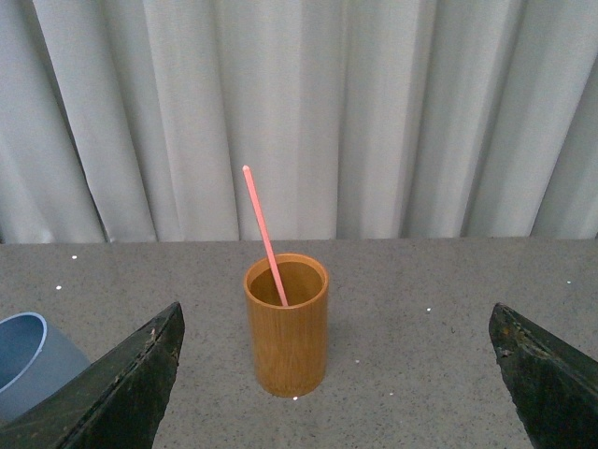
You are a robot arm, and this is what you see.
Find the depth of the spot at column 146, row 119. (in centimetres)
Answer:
55.4 cm
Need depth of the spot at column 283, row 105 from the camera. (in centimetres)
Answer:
52.5 cm
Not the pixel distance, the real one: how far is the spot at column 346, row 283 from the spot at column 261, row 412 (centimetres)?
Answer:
22.7 cm
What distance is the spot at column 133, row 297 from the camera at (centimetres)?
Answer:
51.8 cm
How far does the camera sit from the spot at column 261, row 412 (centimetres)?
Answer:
37.1 cm
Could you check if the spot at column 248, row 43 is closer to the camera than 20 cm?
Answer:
Nope
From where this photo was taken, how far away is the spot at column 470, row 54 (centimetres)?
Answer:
52.1 cm
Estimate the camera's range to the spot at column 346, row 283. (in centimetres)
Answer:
54.3 cm
